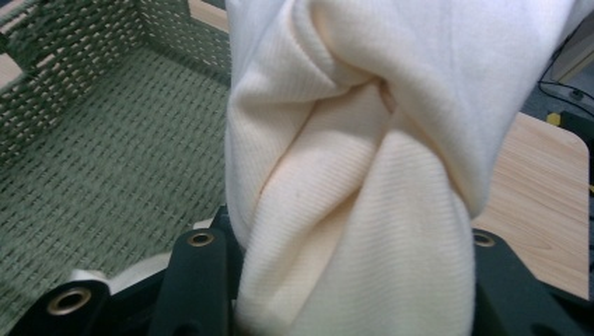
I'm trying to figure out how much farther back the surface at <576, 126> is than the surface at <233, 121>. Any idea? [centimeters] Leave out the unit. Answer: 109.0
I need to know: is the surface at <317, 31> nearer the camera than the surface at <60, 53> is? Return a boolean. Answer: True
Guess how far the surface at <159, 217> is from the lens. [centimeters] Leave out the unit. Answer: 30.3
How far is the surface at <317, 31> from the surface at <576, 126>? [centimeters] Leave out the unit. Answer: 153.7
